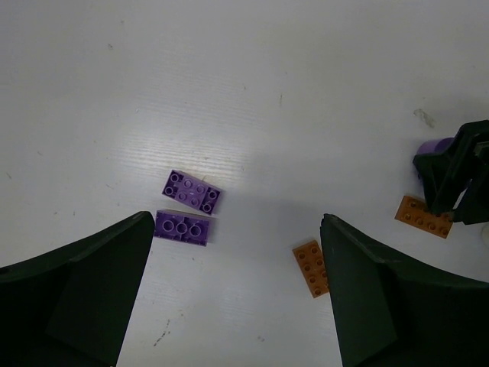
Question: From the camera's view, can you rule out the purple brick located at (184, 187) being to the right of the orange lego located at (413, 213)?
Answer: yes

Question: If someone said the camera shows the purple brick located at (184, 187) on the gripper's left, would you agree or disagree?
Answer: agree

